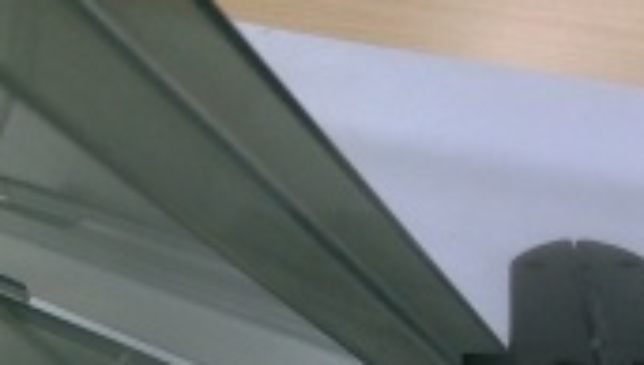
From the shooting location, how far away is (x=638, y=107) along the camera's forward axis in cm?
24.2

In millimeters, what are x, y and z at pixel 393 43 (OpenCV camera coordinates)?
(32, -60, 361)

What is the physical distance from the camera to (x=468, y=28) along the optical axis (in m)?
0.348

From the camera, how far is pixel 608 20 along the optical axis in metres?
0.318

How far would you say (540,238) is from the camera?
218 millimetres

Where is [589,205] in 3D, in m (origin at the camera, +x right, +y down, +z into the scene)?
(0.074, 0.006, 0.220)

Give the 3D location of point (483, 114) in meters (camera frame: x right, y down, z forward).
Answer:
(0.053, -0.022, 0.266)

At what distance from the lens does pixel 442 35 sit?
0.351 metres

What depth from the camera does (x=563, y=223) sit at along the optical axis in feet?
0.718

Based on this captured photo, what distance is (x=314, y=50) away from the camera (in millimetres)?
329

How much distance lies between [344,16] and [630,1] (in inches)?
5.18

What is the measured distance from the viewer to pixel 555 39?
0.321 meters

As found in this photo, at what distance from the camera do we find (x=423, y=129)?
0.270m
